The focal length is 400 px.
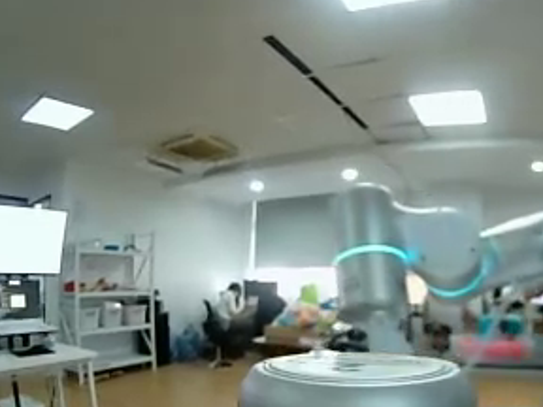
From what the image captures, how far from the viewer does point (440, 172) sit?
4588 mm

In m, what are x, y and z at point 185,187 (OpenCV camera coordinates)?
(-1.230, -0.264, 5.672)

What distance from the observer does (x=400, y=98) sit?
320.0 centimetres

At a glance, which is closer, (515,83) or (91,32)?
(91,32)

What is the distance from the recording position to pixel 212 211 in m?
6.234

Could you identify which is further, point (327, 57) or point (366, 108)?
point (366, 108)

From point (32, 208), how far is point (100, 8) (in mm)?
1223

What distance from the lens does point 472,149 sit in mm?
3777

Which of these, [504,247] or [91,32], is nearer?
[504,247]

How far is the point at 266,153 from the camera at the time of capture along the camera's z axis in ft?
15.709

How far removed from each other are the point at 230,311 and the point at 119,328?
179.2 cm

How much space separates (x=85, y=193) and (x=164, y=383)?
2.523 m

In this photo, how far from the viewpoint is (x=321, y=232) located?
18.187 feet

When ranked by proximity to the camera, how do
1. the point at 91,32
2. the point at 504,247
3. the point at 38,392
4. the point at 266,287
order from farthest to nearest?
1. the point at 266,287
2. the point at 38,392
3. the point at 91,32
4. the point at 504,247

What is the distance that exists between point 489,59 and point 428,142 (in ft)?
5.152

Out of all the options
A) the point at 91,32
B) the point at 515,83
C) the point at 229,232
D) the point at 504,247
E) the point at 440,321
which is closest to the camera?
the point at 504,247

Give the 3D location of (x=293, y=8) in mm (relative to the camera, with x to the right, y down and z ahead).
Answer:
(64, -1187, 2215)

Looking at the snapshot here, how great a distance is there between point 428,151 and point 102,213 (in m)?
3.962

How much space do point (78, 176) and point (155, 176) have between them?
1.187 m

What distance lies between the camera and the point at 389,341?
0.435m

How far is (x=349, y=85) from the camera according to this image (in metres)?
3.092

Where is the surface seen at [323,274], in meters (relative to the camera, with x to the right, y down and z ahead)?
(0.707, 0.967, 5.375)

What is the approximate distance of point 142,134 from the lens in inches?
163.05
